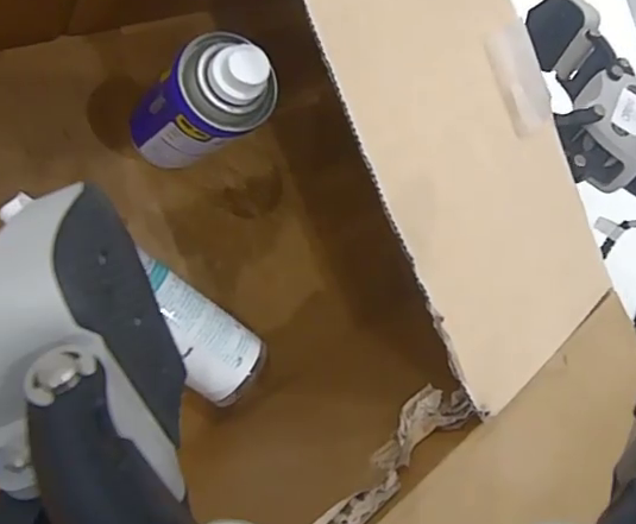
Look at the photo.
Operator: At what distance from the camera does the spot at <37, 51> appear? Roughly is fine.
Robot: 30 cm
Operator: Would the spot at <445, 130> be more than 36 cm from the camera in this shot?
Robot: no
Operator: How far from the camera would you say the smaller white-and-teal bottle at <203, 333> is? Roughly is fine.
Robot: 29 cm
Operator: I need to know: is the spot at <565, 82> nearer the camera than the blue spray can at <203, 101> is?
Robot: no
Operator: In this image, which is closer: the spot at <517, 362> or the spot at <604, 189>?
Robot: the spot at <517, 362>
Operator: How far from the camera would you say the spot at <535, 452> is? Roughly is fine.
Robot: 22 cm
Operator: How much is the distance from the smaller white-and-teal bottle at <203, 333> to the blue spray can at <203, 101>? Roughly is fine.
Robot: 12 cm
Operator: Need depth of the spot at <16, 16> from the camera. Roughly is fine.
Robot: 26 cm
